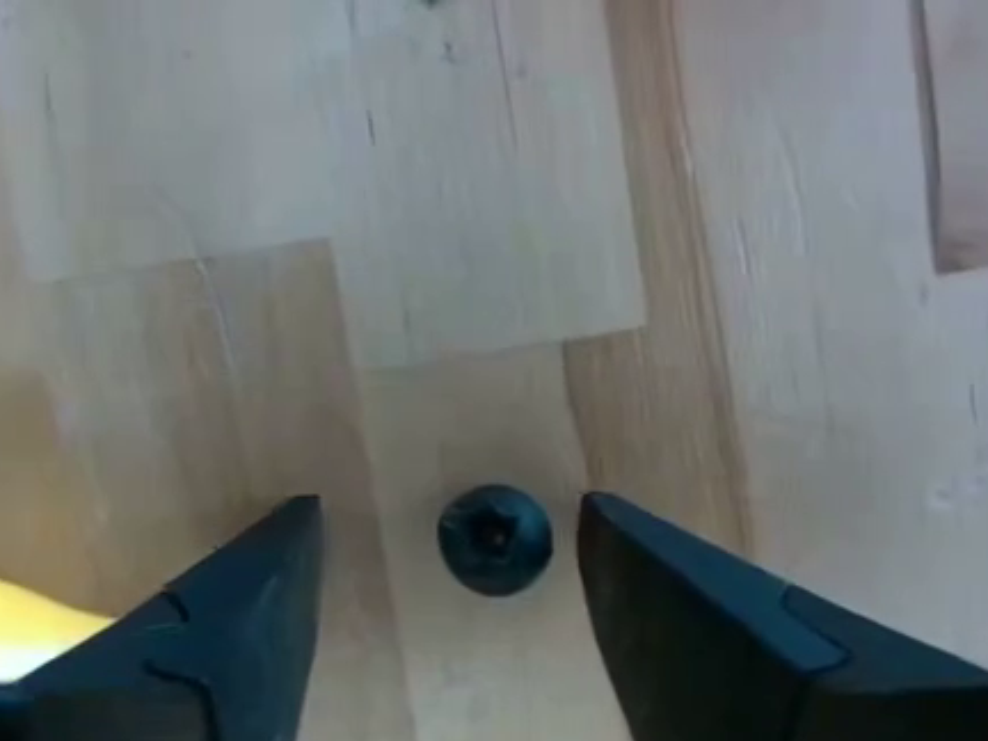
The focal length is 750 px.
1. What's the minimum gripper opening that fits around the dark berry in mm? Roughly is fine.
Something like 17 mm.
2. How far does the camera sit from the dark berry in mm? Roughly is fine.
Roughly 107 mm from the viewpoint.
